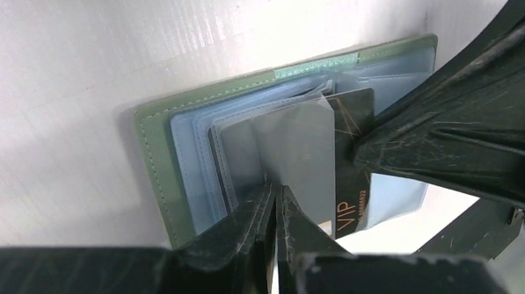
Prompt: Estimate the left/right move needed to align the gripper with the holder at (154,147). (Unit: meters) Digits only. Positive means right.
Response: -0.042

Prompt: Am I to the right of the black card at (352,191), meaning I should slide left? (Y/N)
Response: N

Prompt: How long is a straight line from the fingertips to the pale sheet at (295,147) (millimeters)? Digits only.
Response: 20

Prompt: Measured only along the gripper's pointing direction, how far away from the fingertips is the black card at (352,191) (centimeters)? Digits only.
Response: 1.6

